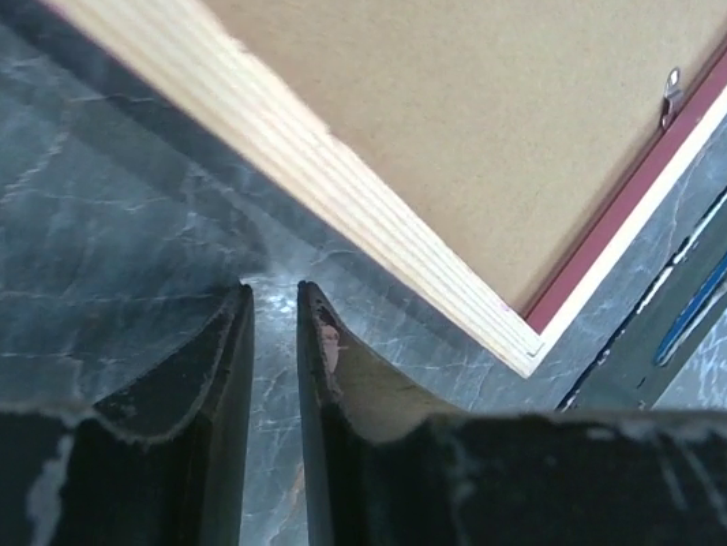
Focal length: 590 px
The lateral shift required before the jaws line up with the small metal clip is 146 millimeters to the right.
